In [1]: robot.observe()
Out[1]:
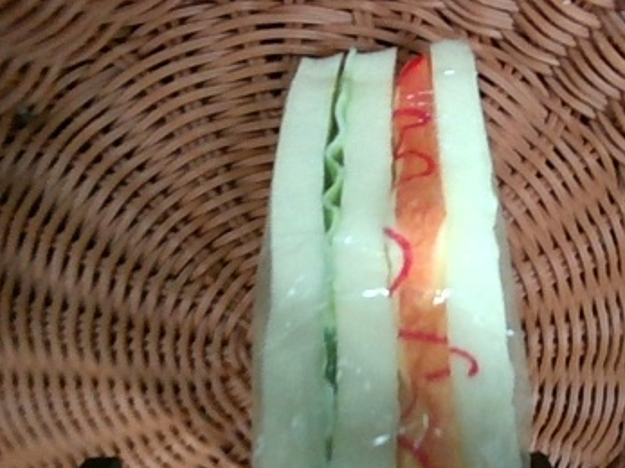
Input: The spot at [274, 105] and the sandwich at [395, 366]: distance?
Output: Looks like 0.098 m.
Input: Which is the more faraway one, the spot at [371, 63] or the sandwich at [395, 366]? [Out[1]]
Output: The spot at [371, 63], it's more distant.
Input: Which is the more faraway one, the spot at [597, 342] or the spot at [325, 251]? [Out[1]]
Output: The spot at [597, 342], it's more distant.
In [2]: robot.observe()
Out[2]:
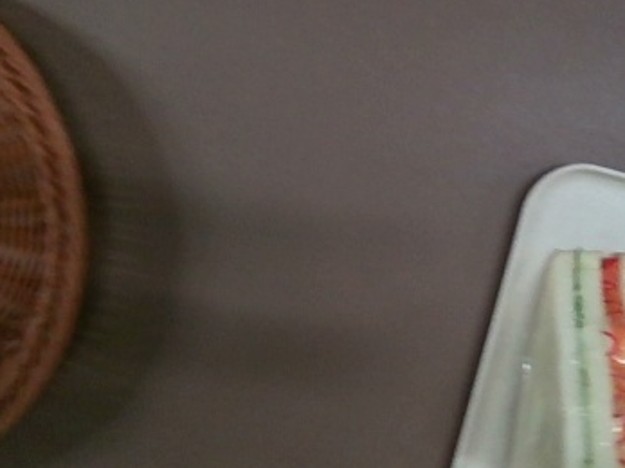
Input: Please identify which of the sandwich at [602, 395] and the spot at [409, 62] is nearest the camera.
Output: Looks like the sandwich at [602, 395].
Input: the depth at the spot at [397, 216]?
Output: Its depth is about 0.409 m.
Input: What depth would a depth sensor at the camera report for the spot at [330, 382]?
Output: 0.425 m, roughly.
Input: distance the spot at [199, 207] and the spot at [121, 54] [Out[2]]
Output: About 0.100 m apart.
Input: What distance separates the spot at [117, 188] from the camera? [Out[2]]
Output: That's 0.433 m.
